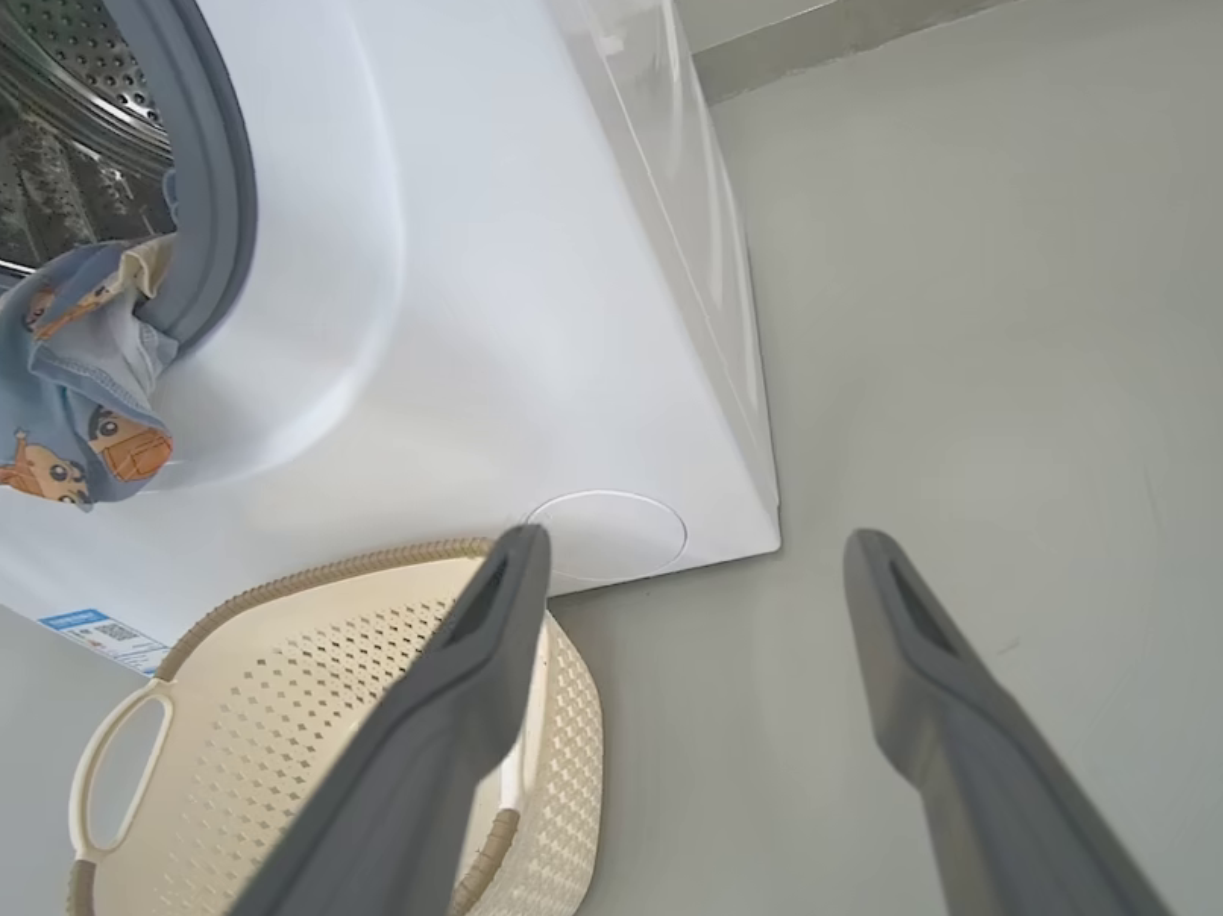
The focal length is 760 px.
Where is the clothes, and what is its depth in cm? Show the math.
Position in the image: (69, 367)
Edges: (66, 254), (66, 502)
Span in the image = 502 - 254 = 248 px
Actual span: about 12.3 cm
Depth = focal length * actual span / span in the image = 760 * 12.3 / 248 = 37.7 cm
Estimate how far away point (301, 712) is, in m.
0.536
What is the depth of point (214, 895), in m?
0.442
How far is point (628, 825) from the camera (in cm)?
44.2
